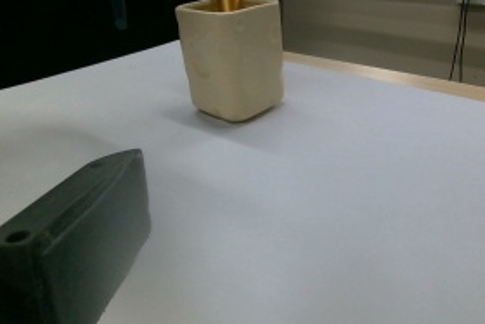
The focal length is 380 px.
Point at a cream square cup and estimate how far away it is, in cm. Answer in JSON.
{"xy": [229, 40], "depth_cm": 33.2}
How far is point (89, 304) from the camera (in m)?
0.065
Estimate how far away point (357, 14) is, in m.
1.568
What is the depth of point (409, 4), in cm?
143.7
